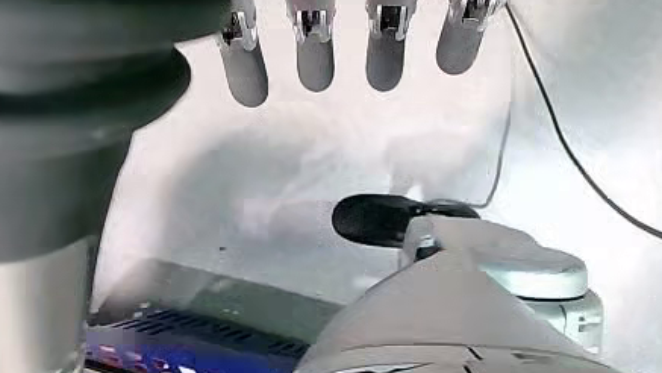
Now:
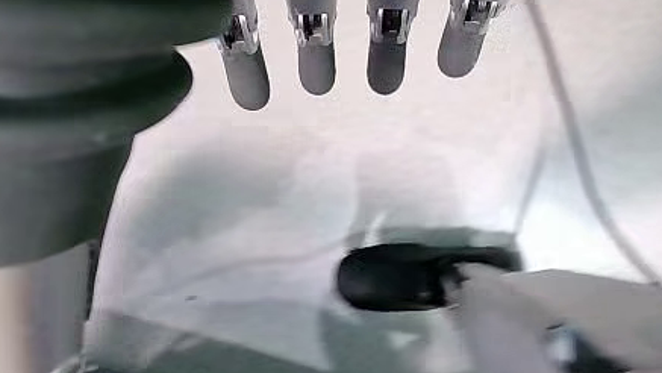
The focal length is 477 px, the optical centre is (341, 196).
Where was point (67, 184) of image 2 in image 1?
on the gripper
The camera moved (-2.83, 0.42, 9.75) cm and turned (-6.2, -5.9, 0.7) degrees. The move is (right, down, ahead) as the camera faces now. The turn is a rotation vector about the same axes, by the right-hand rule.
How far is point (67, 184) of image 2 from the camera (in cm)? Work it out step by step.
Same point in image 1: it moves with the camera, so can't triangulate
Estimated depth ≈ 4.9 cm
